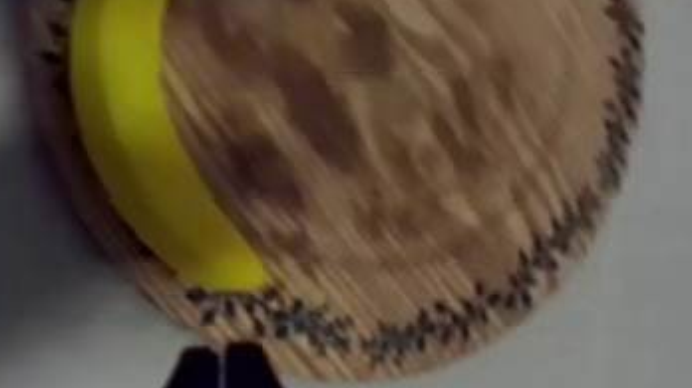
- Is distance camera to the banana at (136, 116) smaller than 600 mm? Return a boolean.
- True
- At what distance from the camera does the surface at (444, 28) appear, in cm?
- 33.5 cm
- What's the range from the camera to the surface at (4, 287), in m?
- 0.270 m
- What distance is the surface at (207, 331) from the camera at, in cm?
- 29.4 cm
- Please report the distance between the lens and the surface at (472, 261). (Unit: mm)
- 348 mm
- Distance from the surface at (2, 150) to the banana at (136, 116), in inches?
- 2.4 in
